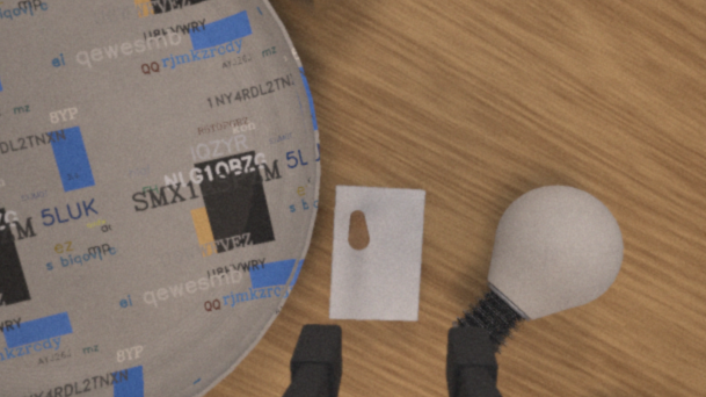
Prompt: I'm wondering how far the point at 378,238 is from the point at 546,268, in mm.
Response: 76

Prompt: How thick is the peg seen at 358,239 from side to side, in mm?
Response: 7

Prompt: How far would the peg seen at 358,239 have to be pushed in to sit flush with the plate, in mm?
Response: 66

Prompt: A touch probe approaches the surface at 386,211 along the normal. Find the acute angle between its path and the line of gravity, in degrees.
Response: 0

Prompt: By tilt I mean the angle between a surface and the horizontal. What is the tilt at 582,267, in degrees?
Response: 10

